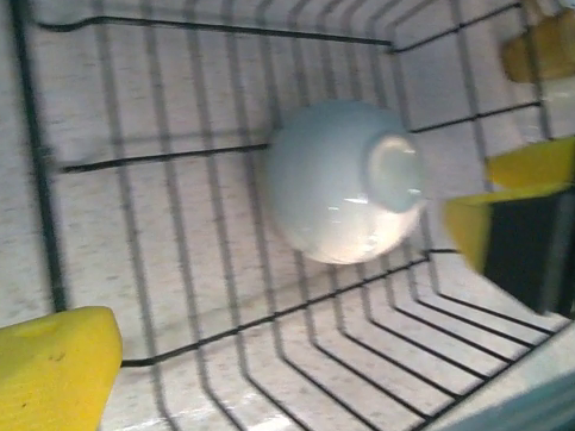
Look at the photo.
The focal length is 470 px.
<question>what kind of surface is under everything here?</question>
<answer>It's a pale, speckled surface.</answer>
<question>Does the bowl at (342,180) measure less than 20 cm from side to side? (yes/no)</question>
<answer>Yes.</answer>
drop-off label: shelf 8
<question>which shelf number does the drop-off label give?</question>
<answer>The label gives shelf 8.</answer>
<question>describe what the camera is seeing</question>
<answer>A pale blue-white bowl lies tipped over in a black wire rack on a light speckled surface, with yellow gripper fingers at the edges of the view.</answer>
